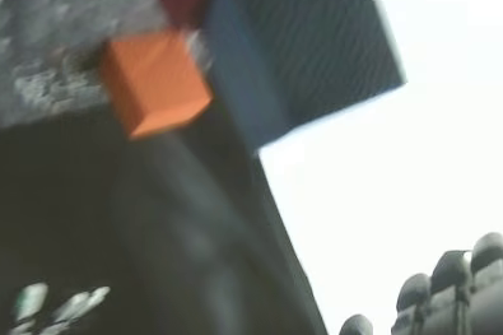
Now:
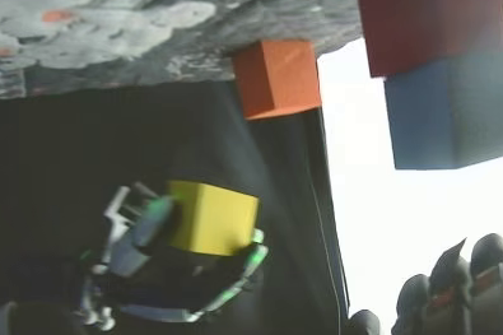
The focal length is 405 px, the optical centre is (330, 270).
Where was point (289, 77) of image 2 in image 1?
[158, 76]
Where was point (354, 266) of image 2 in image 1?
[314, 285]
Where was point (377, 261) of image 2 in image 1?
[336, 275]
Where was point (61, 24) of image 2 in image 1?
out of view
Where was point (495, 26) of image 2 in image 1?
out of view
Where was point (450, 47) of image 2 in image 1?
out of view
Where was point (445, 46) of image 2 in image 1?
out of view
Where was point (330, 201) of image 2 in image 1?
[272, 215]
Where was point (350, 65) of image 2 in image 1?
hidden
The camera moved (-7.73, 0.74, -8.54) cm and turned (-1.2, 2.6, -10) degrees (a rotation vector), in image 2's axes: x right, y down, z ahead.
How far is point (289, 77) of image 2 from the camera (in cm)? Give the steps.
Same point in image 1: (158, 76)
Lens distortion: too large to triangulate
Estimated depth: about 37.5 cm
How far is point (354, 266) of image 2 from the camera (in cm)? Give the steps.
Same point in image 1: (314, 285)
Lens distortion: small
Without the rotation = (314, 285) rotated by (1.2, -2.6, 10) degrees = (294, 272)
Parallax in x = 294 - 354 = -60 px
Pixels from centre = 294 - 330 = -36 px
Depth = (focal length * move right - pixels from centre * move ahead) / parallax = (405 * (-7.73) - (-36) * (-8.54)) / (-60) = (-3130.65 - 307.44) / (-60) = -3438.09 / (-60) = 57.3 cm
